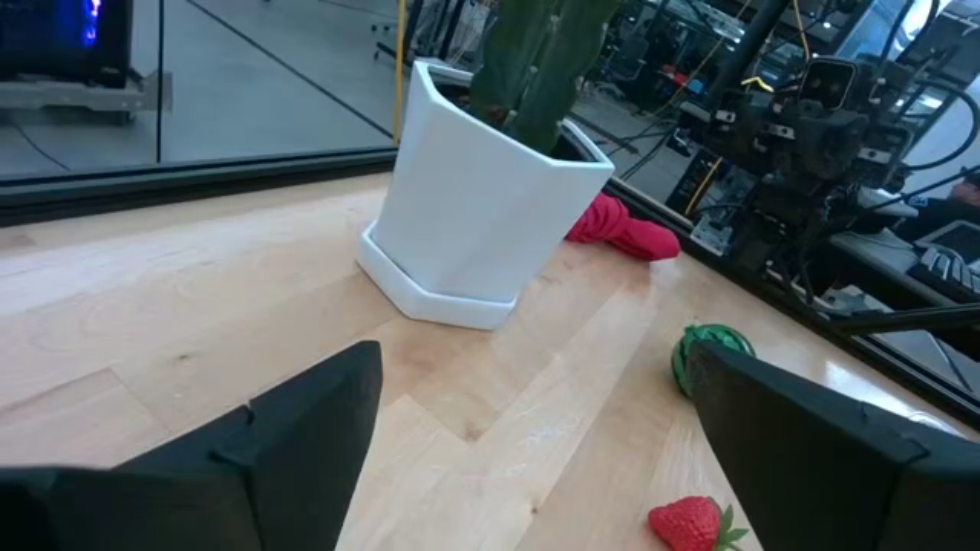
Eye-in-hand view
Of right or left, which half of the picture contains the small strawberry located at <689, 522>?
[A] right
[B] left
A
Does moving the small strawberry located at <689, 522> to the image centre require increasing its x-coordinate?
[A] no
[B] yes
A
